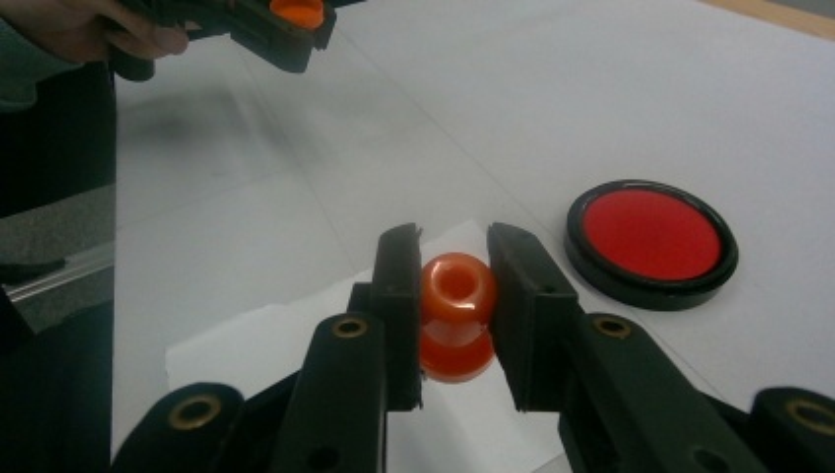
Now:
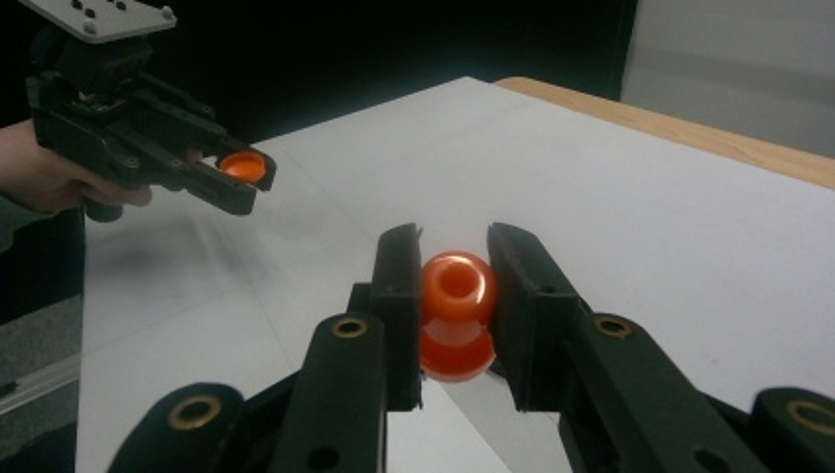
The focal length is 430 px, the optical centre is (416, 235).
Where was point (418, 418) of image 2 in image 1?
hidden
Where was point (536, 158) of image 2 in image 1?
[642, 48]
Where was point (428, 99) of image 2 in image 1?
out of view
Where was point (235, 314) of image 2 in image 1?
[283, 198]
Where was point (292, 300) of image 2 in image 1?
[349, 187]
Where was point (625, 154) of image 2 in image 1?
[758, 50]
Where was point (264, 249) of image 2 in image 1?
[315, 129]
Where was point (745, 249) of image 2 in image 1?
out of view
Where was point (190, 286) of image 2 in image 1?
[231, 164]
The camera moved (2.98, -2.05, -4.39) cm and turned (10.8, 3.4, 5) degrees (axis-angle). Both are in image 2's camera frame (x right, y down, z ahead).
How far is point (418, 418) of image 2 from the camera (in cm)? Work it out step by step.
Same point in image 1: hidden, so can't triangulate
Estimated depth ≈ 20.8 cm
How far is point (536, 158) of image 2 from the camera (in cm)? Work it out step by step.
Same point in image 1: (642, 48)
Lens distortion: small
Without the rotation = (642, 48) rotated by (-10.8, -3.4, -5) degrees = (585, 126)
Disparity in x = 585 - 536 = 49 px
Pixels from centre = 585 - 416 = 169 px
Depth = (focal length · move right - pixels from centre · move ahead) / disparity = (430 · 2.98 - 169 · (-4.39)) / 49 = (1281.4 - (-741.91)) / 49 = 2023.31 / 49 = 41.3 cm
